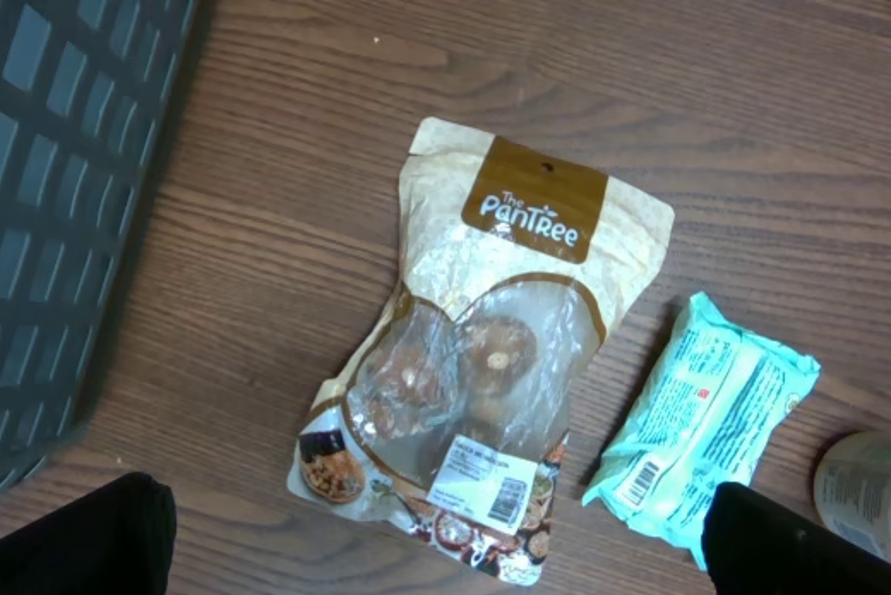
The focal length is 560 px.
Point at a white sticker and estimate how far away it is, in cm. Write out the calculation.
Position in the image: (496, 480)
Edges: (440, 468), (529, 501)
Span in the image = √((529 − 440)² + (501 − 468)²) = 95 px
True span ≈ 4.8 cm
Distance = focal length × true span / span in the image = 560 × 4.8 / 95 = 28.3 cm
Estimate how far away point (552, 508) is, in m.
0.294
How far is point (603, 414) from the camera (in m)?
0.316
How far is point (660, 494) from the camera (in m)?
0.292
